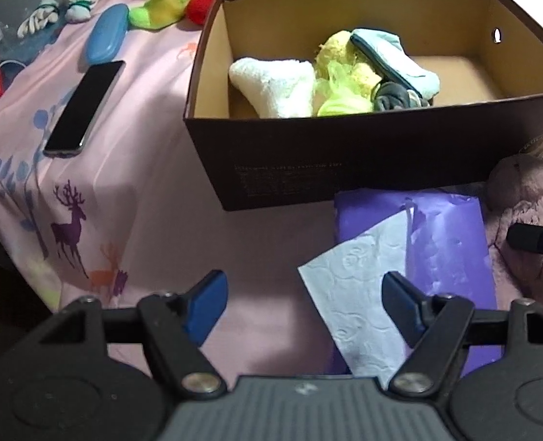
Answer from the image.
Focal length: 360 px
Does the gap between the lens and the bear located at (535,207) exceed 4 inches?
yes
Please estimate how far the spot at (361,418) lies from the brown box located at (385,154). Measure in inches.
~8.1 inches
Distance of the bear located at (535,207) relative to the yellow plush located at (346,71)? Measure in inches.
I get 8.6 inches.
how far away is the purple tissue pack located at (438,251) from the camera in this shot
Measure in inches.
Around 7.6 inches.
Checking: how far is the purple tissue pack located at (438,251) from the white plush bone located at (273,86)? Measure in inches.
About 7.7 inches, straight-line.
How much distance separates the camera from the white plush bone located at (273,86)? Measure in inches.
Looks like 11.7 inches.
